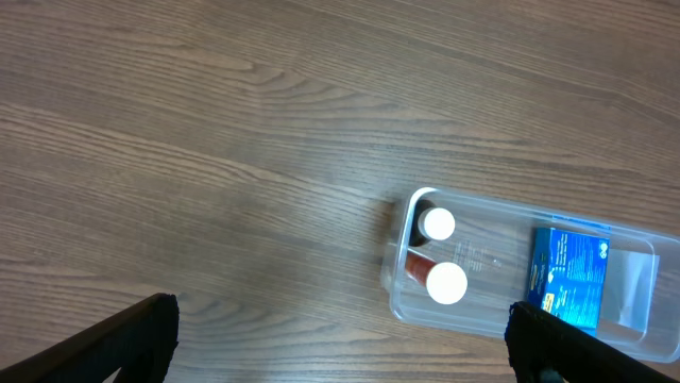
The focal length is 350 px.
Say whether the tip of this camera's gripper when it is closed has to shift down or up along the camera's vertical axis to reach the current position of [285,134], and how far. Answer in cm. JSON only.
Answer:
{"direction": "up", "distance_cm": 10.3}

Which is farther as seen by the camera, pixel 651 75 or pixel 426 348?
pixel 651 75

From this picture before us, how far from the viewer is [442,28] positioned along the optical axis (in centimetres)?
45.4

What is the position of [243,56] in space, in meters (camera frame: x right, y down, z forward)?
(-0.119, -0.164, 0.418)

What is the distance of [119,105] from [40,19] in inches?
5.13

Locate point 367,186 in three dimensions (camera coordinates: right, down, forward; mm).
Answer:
(31, -7, 427)

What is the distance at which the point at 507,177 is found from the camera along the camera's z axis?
17.81 inches

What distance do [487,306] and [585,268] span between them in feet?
0.409

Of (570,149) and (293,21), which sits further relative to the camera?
(570,149)

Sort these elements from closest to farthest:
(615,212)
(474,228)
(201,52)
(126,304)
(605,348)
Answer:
(605,348) < (126,304) < (201,52) < (474,228) < (615,212)

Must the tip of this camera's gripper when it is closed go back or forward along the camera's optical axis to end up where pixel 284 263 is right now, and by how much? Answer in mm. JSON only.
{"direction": "forward", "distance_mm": 314}

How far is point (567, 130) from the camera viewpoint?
0.468 meters

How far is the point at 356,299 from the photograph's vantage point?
41.7 cm

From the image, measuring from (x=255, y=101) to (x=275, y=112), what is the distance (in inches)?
1.07

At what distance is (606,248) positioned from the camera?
42.0 cm

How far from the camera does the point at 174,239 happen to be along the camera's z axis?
395mm

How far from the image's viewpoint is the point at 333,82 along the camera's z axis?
43.0cm

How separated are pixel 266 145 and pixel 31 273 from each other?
0.292 m

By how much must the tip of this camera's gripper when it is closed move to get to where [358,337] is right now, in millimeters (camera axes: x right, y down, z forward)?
(21, 141, 319)

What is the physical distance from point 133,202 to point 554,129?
541 mm

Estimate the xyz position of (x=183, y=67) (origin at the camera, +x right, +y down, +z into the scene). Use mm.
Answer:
(-188, -148, 408)

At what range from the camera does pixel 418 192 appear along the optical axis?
15.74 inches

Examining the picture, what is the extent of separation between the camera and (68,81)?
39.1 cm

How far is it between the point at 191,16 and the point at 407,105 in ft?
0.935

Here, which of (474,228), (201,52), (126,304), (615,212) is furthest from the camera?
(615,212)

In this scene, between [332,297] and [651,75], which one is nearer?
[332,297]

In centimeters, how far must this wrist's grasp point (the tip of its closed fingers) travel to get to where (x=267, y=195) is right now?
32.9
